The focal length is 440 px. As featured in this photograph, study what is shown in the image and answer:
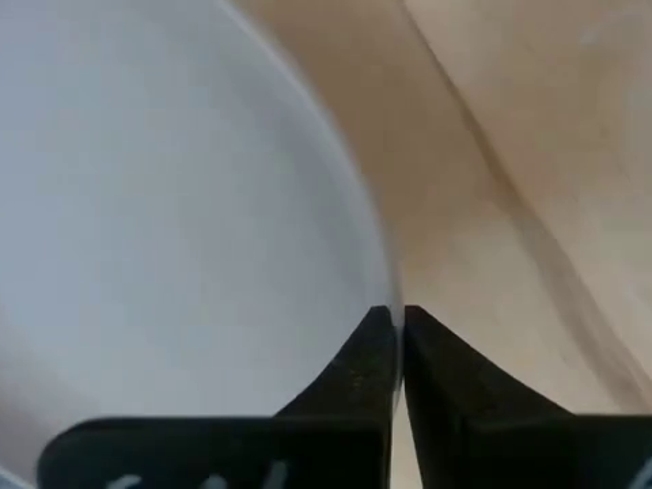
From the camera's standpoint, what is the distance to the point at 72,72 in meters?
0.137

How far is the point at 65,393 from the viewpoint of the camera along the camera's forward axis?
17.4cm

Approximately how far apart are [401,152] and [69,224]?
0.114m

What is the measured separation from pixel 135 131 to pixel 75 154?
0.076ft

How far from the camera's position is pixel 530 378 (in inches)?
5.89

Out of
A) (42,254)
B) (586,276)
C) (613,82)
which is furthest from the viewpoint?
(42,254)

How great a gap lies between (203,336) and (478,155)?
0.108 metres

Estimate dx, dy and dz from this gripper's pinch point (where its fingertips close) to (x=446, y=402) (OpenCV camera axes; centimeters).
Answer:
(0.0, 0.5, -4.1)

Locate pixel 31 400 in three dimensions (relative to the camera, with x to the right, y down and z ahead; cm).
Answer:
(-11.1, 5.9, 17.5)

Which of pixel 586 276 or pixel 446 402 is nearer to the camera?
pixel 446 402

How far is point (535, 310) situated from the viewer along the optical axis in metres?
0.138

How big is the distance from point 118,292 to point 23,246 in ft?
0.121

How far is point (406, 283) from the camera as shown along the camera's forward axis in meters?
0.155

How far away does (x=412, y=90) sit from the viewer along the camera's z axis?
12.6cm

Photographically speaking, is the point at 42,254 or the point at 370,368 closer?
the point at 370,368

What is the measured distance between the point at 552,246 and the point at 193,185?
0.112 metres

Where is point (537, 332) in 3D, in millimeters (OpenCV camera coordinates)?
(70, 29, 141)

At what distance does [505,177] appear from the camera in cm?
12.5

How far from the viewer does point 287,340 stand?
144mm

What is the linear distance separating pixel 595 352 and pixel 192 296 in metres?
0.134

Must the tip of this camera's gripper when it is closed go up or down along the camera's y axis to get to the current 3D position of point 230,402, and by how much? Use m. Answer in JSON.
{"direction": "down", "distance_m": 0.036}

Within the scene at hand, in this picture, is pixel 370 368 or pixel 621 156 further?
pixel 621 156

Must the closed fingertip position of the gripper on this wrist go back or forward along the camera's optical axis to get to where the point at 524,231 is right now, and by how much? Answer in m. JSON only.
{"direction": "forward", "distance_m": 0.021}

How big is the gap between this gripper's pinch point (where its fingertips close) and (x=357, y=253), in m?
0.029

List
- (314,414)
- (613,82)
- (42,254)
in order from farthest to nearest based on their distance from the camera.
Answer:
(42,254), (613,82), (314,414)

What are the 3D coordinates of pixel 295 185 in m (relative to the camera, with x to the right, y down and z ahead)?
(-0.009, -0.018, 0.133)

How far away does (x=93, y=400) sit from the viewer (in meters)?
0.174
